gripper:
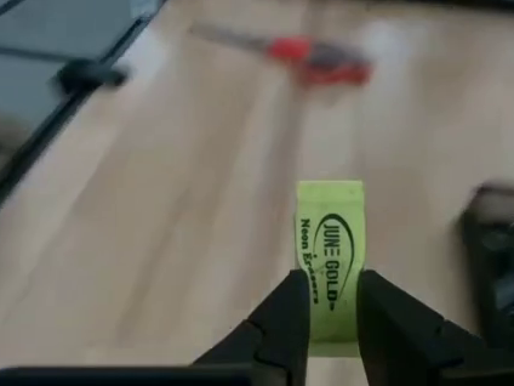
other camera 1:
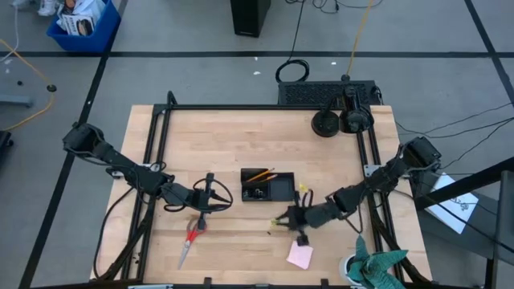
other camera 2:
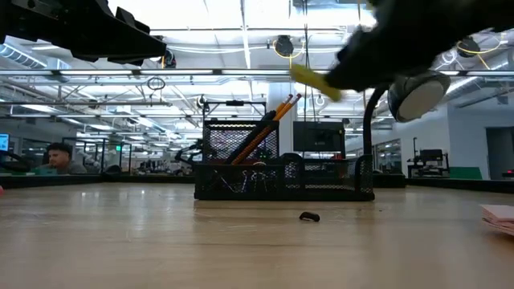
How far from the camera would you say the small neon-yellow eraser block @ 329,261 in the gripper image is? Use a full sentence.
Relative to the camera, the small neon-yellow eraser block @ 329,261 in the gripper image sits at a depth of 4.0 in.
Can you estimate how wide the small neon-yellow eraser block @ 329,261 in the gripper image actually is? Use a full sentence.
The width across the small neon-yellow eraser block @ 329,261 in the gripper image works out to 0.6 in.
